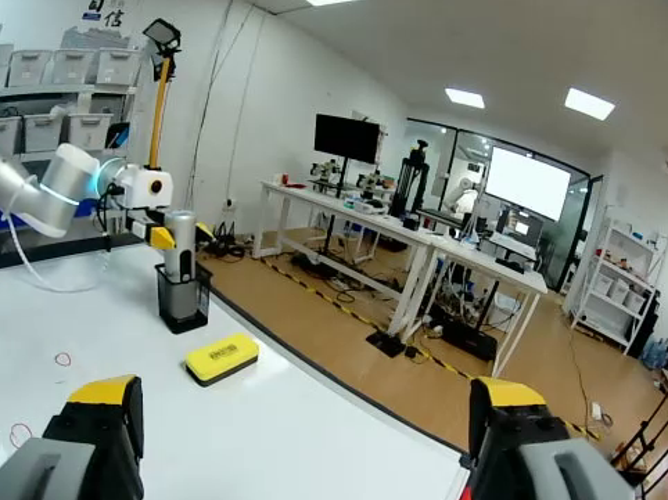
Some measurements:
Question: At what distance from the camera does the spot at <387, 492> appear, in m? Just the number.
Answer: 0.24

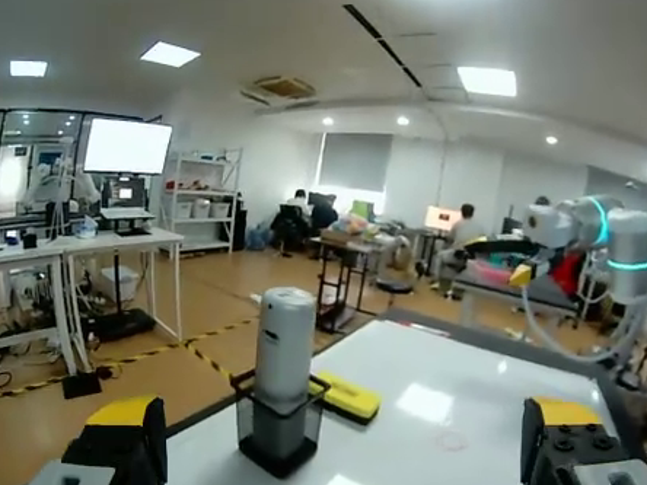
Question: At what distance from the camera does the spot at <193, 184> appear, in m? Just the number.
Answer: 4.45

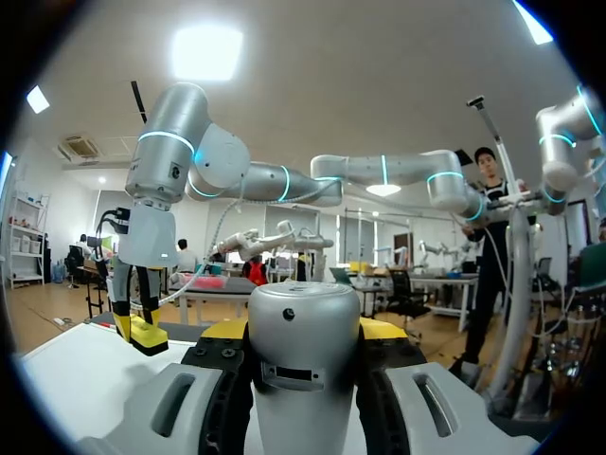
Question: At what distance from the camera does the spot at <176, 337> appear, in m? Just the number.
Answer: 0.36

